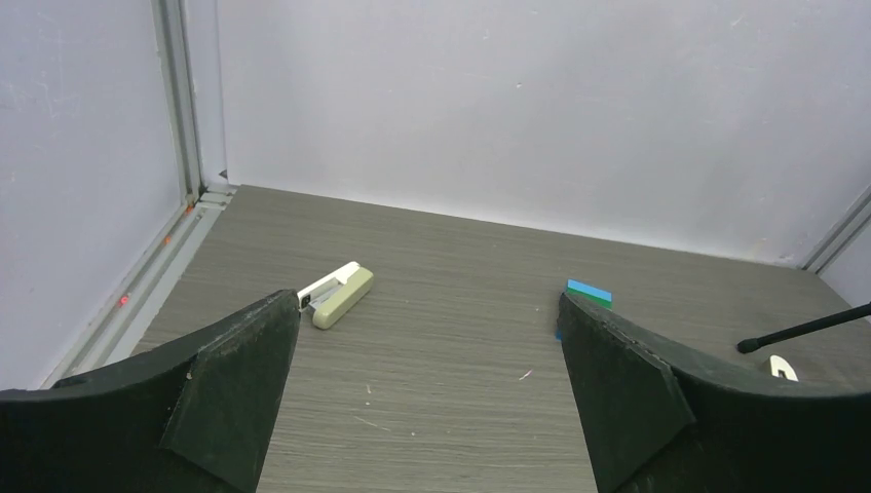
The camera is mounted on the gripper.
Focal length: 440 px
The side-to-side move that centers the gripper on the stubby white stapler is 0.126 meters to the left.
The along-axis distance from the fingertips to the stubby white stapler works out to 0.217 meters.
